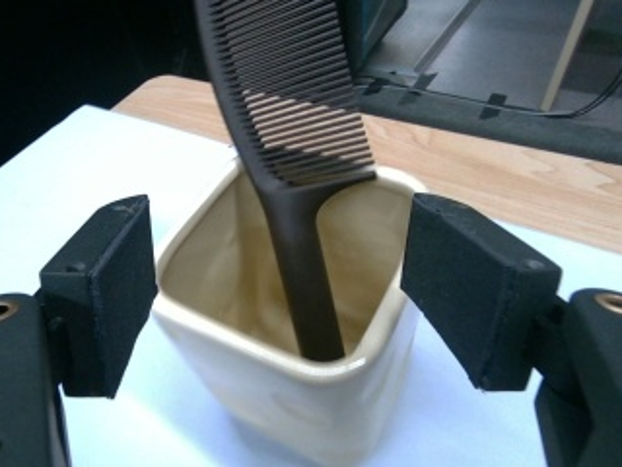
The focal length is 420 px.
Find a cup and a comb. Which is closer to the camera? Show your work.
Cup: pixel (315, 403), depth: about 12.2 cm
Comb: pixel (273, 39), depth: about 15.0 cm
Comparison: 12.2 < 15.0
Closer to the camera: cup
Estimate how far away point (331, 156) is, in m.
0.15
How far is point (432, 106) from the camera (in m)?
1.40
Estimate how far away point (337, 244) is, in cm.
19.2
